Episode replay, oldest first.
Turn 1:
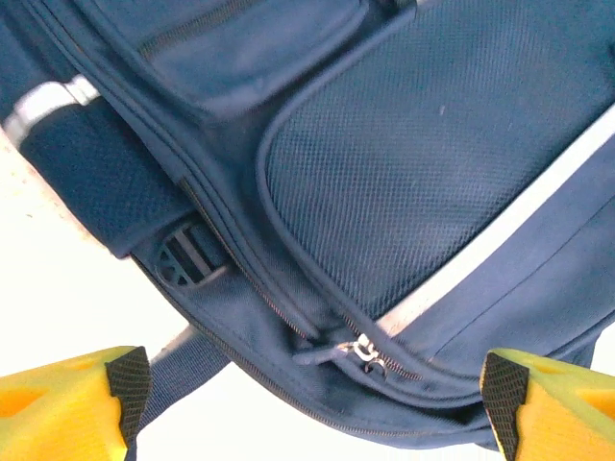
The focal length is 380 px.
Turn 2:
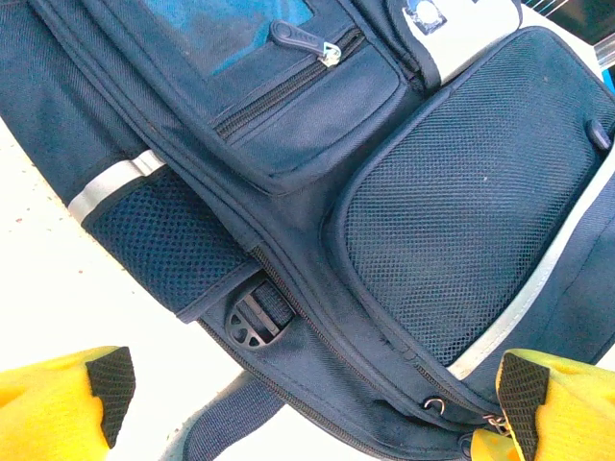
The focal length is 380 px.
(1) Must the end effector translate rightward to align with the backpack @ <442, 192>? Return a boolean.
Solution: true
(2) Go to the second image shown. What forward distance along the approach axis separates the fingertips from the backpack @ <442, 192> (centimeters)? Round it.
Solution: around 13 centimetres
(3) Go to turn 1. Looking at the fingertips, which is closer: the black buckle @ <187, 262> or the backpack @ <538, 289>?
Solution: the black buckle
